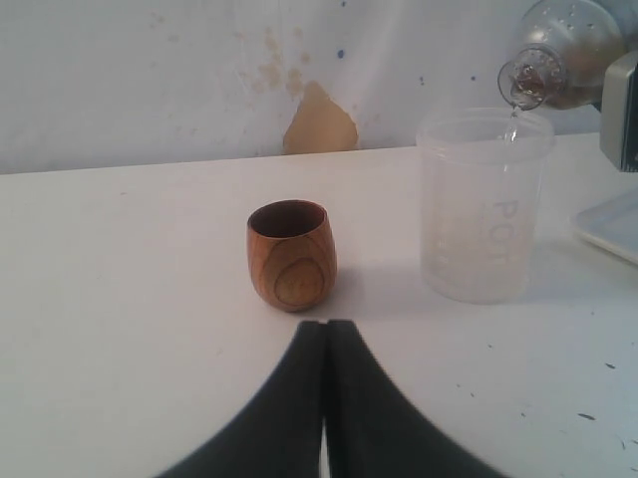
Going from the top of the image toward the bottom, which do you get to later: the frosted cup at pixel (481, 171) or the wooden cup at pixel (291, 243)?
the wooden cup
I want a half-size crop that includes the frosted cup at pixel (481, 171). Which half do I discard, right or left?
left
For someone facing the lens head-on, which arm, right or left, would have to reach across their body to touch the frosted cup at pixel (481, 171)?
right
